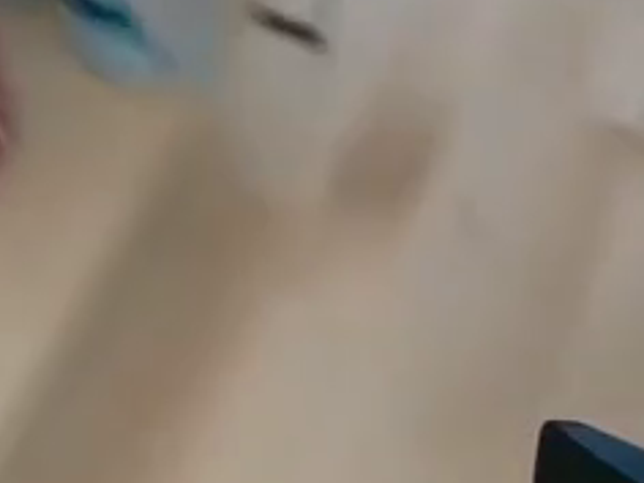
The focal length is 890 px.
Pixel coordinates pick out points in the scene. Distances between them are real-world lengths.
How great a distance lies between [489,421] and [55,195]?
0.245 metres

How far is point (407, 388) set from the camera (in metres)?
0.435

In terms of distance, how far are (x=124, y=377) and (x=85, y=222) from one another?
0.285ft

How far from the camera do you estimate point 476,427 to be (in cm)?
43.2

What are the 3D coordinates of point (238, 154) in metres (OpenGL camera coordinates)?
(-0.045, 0.046, -0.477)

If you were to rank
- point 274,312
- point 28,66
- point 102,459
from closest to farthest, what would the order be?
point 102,459 → point 274,312 → point 28,66

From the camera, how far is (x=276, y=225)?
0.462 meters

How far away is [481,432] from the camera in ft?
1.415

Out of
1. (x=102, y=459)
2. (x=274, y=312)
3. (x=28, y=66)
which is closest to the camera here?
(x=102, y=459)

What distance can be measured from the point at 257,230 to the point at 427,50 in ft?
0.480

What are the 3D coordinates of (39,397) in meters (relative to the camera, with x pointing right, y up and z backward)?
(-0.136, -0.075, -0.409)

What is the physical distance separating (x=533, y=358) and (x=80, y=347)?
22.1 centimetres

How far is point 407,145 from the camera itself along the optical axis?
0.490m

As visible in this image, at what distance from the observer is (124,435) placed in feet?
1.336

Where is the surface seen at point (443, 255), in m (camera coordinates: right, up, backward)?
(0.059, -0.008, -0.467)

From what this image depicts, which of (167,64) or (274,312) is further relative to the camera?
(167,64)

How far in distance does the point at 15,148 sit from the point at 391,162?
0.202 meters

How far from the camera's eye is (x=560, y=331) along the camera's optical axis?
0.458 meters

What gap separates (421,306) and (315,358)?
6.0 centimetres

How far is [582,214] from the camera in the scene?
486mm

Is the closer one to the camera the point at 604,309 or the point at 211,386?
the point at 211,386

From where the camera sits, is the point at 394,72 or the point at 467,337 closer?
the point at 467,337

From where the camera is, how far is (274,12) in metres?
0.517
